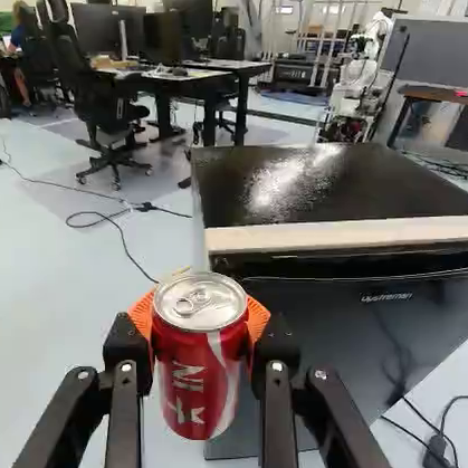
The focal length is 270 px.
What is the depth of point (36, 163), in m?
2.606
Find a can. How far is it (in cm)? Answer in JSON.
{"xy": [201, 314], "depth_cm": 14.7}
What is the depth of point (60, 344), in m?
1.094
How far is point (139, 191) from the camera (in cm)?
215.0
